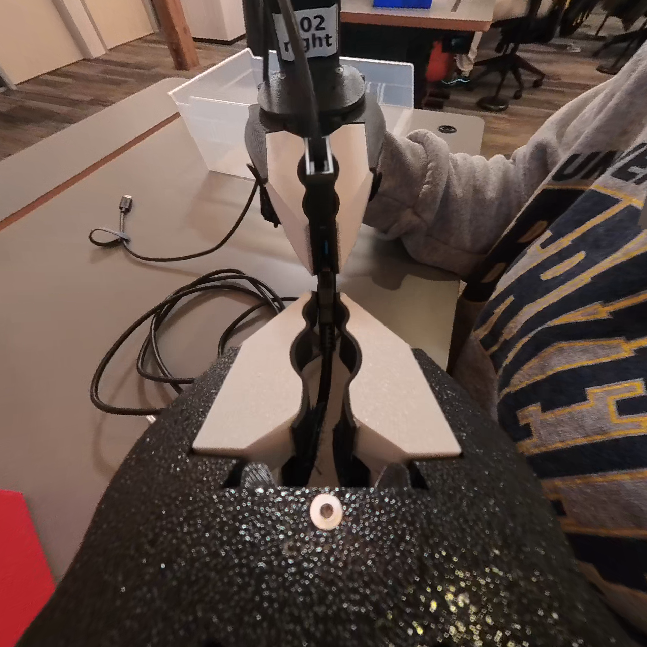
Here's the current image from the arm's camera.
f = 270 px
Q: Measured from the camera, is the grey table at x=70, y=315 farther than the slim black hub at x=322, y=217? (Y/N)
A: Y
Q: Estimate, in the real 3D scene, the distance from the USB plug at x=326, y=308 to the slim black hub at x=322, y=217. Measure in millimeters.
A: 42mm
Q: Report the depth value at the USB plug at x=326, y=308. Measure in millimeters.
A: 133mm
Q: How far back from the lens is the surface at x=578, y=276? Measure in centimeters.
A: 17.3cm
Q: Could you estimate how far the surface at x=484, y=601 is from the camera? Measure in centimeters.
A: 4.0cm
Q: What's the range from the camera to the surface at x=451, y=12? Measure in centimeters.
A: 120.8cm
